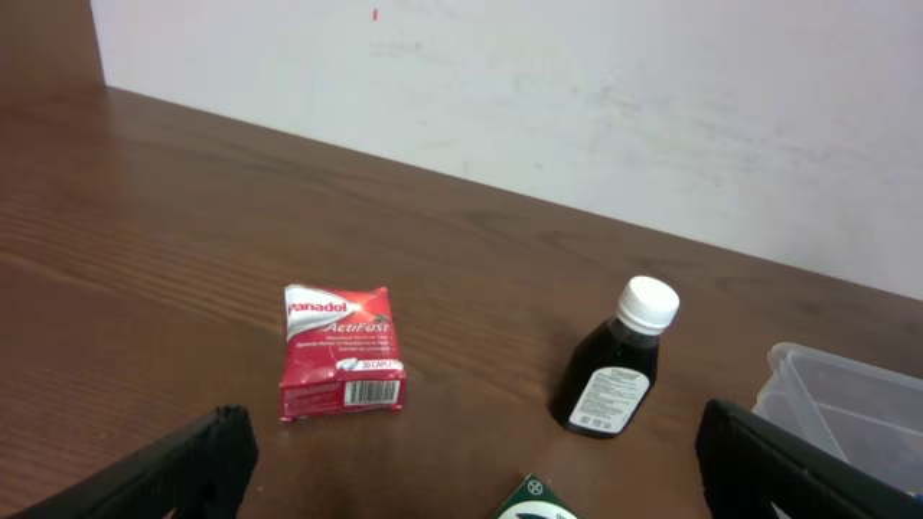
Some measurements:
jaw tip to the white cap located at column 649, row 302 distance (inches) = 7.5
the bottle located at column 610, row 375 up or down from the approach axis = down
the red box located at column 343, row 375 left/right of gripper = left
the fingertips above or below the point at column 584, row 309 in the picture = below
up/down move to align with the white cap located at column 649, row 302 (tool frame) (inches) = 2.4 down
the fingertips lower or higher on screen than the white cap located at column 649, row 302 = lower
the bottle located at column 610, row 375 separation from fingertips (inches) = 8.0
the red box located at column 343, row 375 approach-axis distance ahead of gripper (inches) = 5.4
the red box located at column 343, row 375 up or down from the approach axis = down
